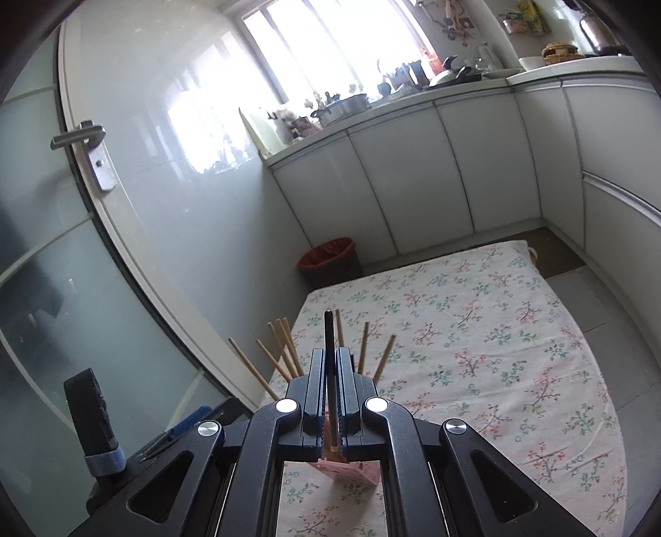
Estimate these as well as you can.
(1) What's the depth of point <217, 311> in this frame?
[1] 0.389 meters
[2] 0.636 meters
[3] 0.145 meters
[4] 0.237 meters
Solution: 2
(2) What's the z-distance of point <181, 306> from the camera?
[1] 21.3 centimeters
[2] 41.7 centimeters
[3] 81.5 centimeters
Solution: 2
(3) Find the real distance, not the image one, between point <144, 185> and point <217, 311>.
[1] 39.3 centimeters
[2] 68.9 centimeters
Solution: 1
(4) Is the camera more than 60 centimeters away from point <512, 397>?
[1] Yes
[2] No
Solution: 2
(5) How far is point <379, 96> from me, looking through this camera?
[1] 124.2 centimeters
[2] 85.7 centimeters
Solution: 1
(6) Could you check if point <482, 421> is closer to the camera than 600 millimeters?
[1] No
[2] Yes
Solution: 2
